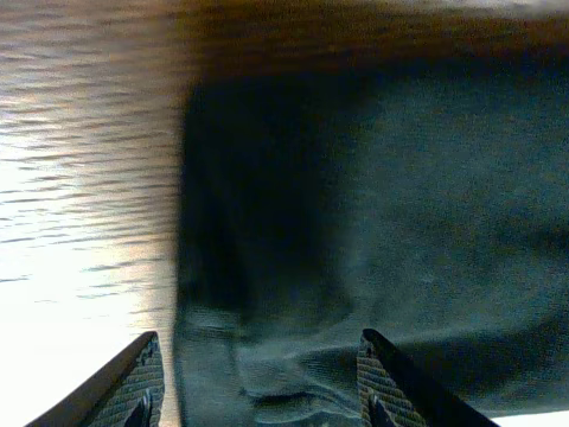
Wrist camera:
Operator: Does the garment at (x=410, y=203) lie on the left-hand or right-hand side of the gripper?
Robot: right
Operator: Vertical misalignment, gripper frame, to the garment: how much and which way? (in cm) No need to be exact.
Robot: up: 4
